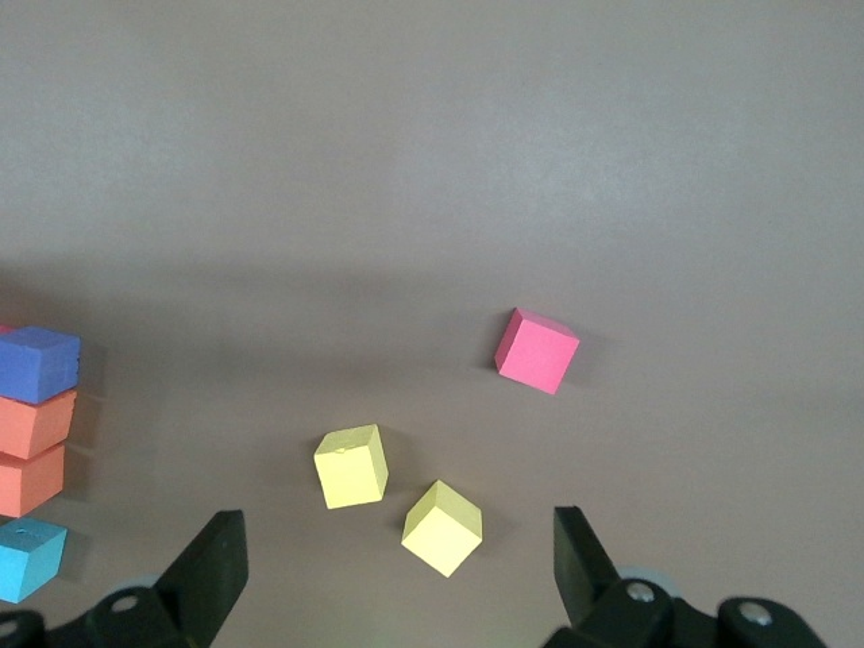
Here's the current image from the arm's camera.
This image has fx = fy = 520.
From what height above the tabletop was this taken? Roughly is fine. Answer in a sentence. It's 55 cm up.
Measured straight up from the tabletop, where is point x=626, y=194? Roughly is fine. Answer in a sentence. Its height is 0 cm.
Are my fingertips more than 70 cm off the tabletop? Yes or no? No.
